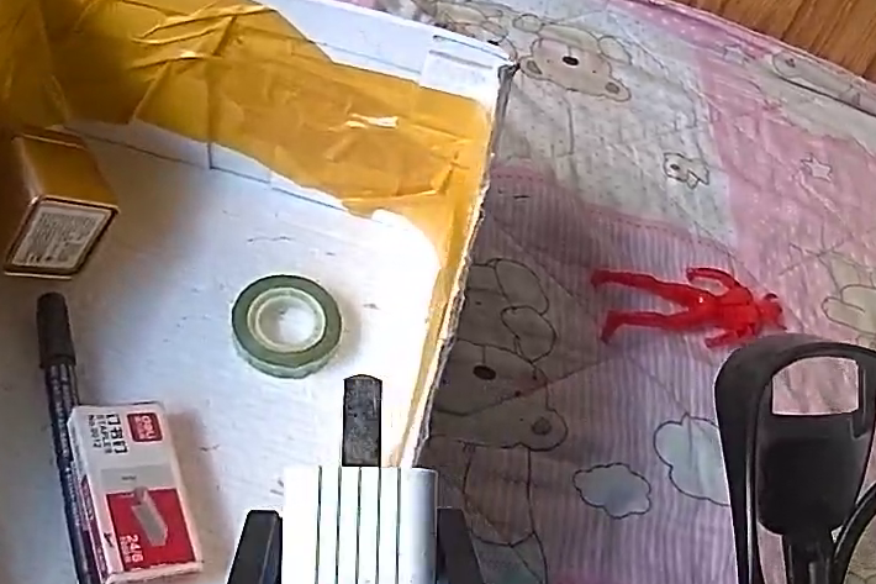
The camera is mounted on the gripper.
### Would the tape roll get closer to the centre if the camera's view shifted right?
no

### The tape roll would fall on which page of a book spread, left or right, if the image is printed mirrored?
right

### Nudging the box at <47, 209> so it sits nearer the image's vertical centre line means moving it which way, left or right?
right

